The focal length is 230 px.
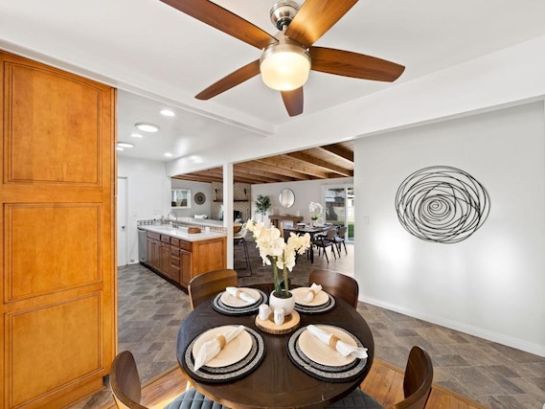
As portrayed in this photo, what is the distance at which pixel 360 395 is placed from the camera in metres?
1.15

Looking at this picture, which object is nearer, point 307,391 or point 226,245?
point 307,391

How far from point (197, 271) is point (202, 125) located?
7.25ft

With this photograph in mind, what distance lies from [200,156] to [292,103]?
11.7ft

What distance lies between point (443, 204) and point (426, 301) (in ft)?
3.88

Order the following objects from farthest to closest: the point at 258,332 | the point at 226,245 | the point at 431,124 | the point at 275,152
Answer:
1. the point at 226,245
2. the point at 275,152
3. the point at 431,124
4. the point at 258,332

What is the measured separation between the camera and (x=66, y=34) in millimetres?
1525

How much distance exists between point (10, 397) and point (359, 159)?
385cm

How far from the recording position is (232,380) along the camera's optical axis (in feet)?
2.96

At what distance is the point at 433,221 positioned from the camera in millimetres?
2624

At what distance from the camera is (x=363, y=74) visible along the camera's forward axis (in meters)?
1.40

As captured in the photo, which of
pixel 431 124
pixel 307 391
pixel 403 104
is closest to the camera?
pixel 307 391

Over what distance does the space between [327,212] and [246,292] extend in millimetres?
6706

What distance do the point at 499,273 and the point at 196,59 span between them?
3.49 m

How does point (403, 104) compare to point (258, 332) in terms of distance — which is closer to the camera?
point (258, 332)

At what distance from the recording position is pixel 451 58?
5.87 feet

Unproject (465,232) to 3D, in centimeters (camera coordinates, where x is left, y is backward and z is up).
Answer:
(-212, -245, -30)

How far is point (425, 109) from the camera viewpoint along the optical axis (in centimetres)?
202

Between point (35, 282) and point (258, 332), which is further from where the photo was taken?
point (35, 282)

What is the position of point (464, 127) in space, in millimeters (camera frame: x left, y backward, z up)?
(-2062, -2401, 825)

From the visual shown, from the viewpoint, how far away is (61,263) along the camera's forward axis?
1.64 meters

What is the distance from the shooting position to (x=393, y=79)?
141cm

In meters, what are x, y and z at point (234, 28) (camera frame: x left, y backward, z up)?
(0.18, -1.07, 0.82)
